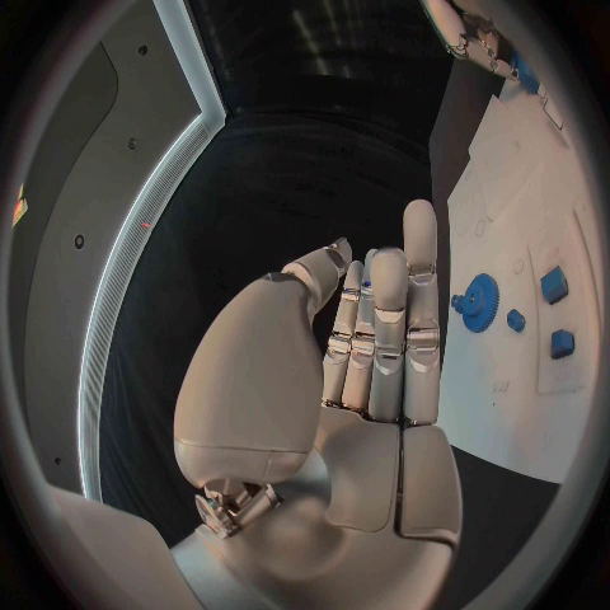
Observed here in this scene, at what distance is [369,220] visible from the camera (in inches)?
25.27

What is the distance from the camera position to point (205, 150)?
0.984 m

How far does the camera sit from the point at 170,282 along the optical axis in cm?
73.2

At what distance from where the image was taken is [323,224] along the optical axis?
0.667 m

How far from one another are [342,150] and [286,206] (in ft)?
1.350

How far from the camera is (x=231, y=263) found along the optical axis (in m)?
0.689

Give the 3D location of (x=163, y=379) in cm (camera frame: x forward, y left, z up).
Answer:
(62.8, 68.7, -27.9)

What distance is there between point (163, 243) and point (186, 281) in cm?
37.9

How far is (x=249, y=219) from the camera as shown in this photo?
0.730 meters

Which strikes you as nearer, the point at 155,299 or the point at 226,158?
the point at 155,299

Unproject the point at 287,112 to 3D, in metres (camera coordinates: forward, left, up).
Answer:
(0.925, 0.138, 1.098)

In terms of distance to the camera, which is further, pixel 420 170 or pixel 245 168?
pixel 245 168

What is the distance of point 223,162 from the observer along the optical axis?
0.889 metres

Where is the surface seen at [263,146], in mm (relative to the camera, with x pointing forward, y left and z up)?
(857, 263, 772)

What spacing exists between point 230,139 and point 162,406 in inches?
55.17

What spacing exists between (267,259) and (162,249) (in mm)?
741

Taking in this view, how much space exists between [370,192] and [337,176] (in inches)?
6.69

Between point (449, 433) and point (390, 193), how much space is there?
0.757 meters

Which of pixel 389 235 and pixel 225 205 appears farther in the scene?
pixel 225 205

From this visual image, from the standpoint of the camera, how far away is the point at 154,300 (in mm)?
730

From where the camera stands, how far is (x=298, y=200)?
0.716m
